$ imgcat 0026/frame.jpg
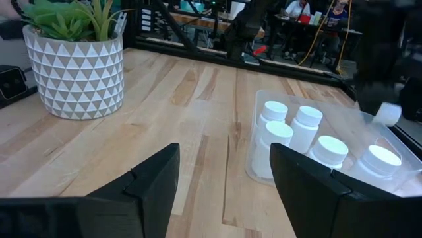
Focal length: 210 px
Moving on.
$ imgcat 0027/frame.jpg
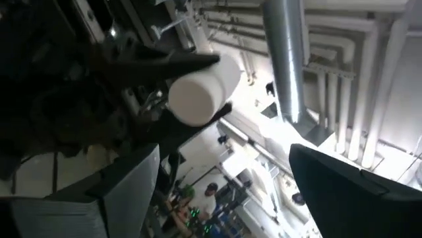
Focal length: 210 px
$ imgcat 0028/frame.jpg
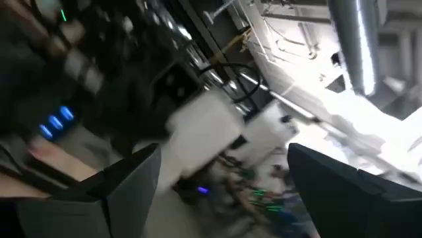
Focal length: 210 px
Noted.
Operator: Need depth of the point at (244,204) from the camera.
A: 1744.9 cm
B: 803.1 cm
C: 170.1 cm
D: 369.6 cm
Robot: D
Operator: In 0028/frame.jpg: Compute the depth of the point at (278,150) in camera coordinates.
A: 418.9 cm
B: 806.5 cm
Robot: A
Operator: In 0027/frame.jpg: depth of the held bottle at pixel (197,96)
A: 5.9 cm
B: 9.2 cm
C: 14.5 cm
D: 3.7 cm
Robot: C
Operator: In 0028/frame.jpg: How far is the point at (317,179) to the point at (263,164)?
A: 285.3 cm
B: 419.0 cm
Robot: B
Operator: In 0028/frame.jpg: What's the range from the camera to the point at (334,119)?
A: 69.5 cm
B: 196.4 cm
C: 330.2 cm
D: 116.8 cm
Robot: C
